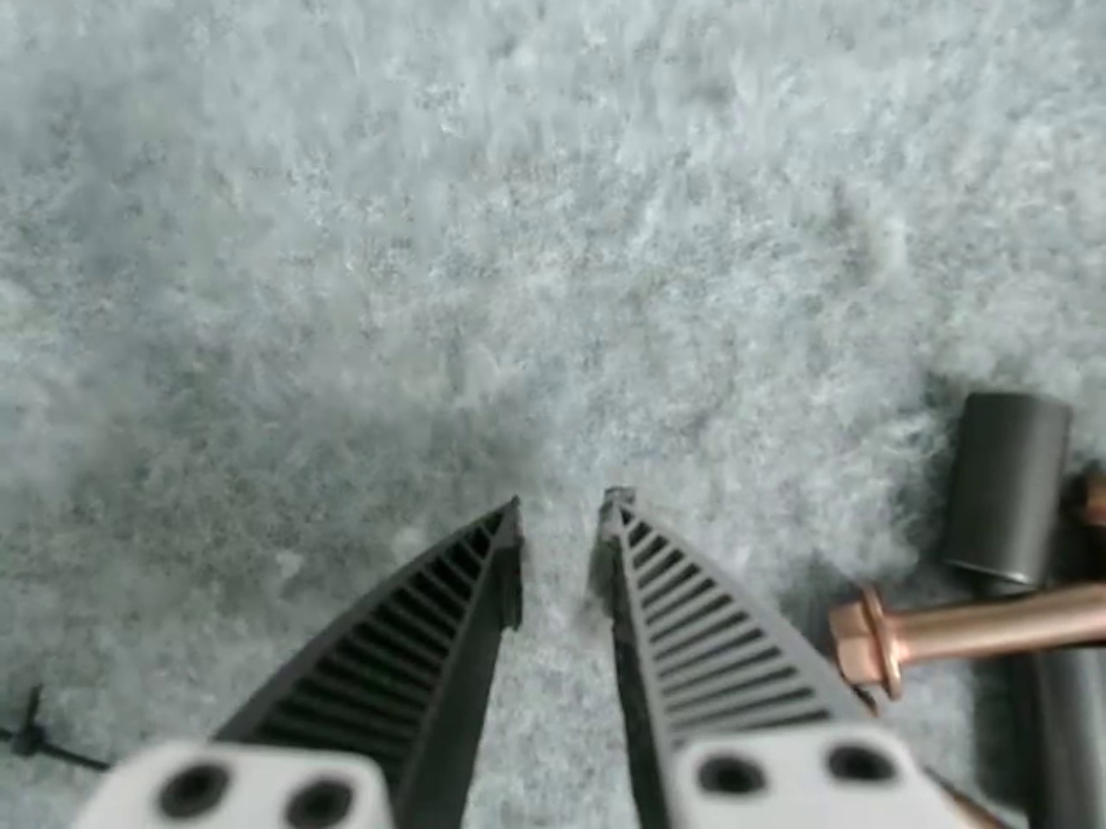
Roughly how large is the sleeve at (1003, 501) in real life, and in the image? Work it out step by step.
Physical span ≈ 3.4 cm
Opposite edges: (991, 582), (1020, 393)
Span in the image = sqrt((1020 - 991)^2 + (582 - 393)^2) = 191 px
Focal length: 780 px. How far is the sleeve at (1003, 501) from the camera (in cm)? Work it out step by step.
Distance from the camera = focal length * physical span / span in the image = 780 * 3.4 / 191 = 13.9 cm
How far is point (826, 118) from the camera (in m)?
0.16
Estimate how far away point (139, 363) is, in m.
0.16
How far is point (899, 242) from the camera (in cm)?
15.7
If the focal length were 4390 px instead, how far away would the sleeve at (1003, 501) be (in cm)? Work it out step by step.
Distance from the camera = focal length * physical span / span in the image = 4390 * 3.4 / 191 = 78.1 cm
